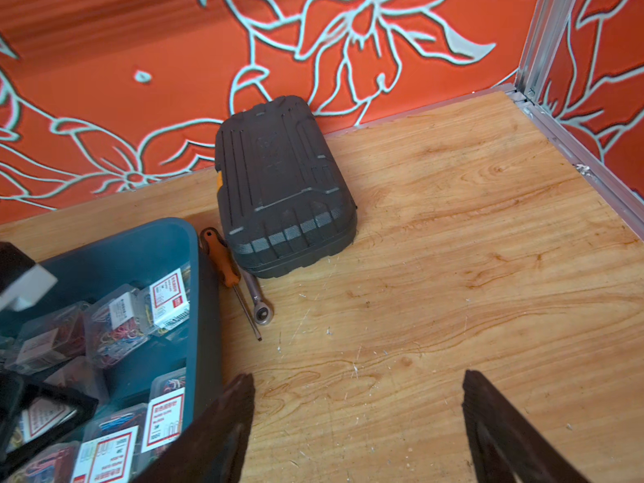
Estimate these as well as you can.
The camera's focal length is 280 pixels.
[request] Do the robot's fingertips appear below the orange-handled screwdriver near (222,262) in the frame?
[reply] Yes
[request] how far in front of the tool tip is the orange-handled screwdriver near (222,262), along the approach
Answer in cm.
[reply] 21.3 cm
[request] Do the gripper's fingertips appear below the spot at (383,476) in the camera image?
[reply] No
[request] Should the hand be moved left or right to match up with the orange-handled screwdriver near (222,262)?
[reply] Left
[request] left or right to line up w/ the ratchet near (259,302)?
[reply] Left
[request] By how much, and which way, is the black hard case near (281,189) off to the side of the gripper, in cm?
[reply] Left: 8.9 cm
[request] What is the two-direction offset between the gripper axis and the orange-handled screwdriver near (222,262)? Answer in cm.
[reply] Left: 16.4 cm, then down: 9.0 cm
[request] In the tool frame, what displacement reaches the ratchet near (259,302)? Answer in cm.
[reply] Left: 11.2 cm, then down: 11.3 cm, then forward: 17.5 cm
